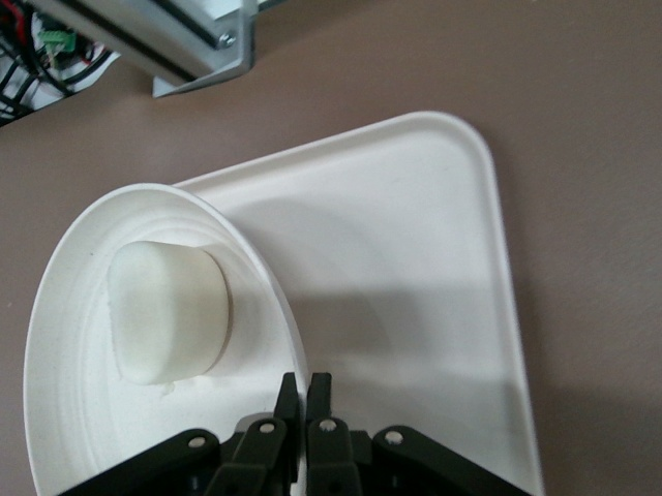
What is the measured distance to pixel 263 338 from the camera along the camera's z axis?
0.20 metres

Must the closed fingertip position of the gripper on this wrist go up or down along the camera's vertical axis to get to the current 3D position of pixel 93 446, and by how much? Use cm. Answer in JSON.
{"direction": "down", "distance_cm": 5.7}

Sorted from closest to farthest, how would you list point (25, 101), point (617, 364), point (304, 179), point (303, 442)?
point (303, 442)
point (617, 364)
point (304, 179)
point (25, 101)

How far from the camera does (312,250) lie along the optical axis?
0.22 metres

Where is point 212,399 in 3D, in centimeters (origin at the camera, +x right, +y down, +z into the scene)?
(-6.6, 8.2, 21.8)

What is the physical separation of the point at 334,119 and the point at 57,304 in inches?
7.70

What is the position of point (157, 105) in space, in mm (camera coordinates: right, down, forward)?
(-133, -109, 301)

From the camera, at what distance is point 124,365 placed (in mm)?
183

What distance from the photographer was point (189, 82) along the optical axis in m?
0.28

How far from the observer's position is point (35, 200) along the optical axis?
1.189ft

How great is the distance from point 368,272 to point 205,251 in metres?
0.09

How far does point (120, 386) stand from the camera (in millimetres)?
243

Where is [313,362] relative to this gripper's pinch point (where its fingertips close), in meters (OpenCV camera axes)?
(0.001, -0.001, 0.046)

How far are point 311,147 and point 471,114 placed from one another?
8.4 centimetres

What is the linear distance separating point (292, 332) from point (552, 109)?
0.15m

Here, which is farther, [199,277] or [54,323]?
[54,323]

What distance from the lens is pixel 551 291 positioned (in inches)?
6.64

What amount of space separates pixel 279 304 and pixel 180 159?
178mm

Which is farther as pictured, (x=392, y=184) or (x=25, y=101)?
(x=25, y=101)

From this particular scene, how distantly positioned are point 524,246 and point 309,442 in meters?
0.12

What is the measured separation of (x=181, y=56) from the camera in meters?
0.25

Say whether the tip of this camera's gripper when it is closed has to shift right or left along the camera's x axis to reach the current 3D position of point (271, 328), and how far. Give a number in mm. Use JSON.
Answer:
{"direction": "left", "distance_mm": 20}

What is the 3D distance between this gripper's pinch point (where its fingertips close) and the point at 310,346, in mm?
49

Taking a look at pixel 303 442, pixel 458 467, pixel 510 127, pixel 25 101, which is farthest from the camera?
pixel 25 101

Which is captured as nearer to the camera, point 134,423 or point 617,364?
point 617,364

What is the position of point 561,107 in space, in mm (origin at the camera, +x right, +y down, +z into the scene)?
(101, -63, 175)

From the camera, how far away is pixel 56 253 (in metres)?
0.22
